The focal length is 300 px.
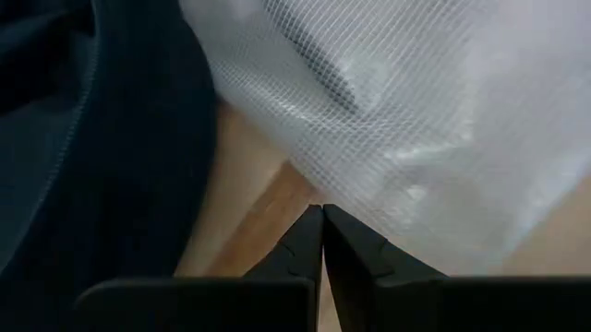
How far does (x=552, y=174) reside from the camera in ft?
0.368

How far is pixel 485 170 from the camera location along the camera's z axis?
0.397 ft

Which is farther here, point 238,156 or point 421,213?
point 238,156

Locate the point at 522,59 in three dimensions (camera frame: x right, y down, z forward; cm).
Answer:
(9.5, -4.6, 12.5)

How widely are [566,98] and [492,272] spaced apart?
7.4 cm

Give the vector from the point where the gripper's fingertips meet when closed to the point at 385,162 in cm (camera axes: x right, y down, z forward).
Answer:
(3.0, -2.2, 2.7)

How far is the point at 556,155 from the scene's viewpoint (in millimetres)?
113

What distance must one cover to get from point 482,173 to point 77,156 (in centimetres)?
16.2

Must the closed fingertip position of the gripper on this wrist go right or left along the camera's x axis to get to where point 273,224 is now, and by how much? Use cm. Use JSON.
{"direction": "left", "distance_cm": 2.2}

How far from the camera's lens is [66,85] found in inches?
9.01

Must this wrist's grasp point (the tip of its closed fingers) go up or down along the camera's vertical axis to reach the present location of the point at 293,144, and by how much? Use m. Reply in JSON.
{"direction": "up", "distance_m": 0.032}

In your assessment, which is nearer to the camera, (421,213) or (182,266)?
(421,213)

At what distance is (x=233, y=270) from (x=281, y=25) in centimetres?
14.2

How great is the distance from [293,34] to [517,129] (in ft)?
0.403

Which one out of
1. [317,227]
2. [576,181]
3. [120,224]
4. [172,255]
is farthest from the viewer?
[172,255]

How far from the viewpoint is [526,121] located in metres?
0.119

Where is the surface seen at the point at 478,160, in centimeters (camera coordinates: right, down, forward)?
(7.5, -0.3, 12.3)

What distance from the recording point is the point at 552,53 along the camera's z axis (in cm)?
12.1

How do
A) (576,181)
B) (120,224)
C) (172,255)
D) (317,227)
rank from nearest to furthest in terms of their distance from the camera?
(317,227) < (576,181) < (120,224) < (172,255)

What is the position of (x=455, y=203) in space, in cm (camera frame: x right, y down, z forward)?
(6.5, 1.4, 12.2)

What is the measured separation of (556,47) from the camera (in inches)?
4.77

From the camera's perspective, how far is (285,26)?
0.177 metres

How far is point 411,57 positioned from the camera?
0.143 metres

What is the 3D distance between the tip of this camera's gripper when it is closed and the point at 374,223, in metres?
0.034

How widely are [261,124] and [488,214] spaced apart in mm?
116

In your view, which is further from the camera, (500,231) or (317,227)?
(500,231)
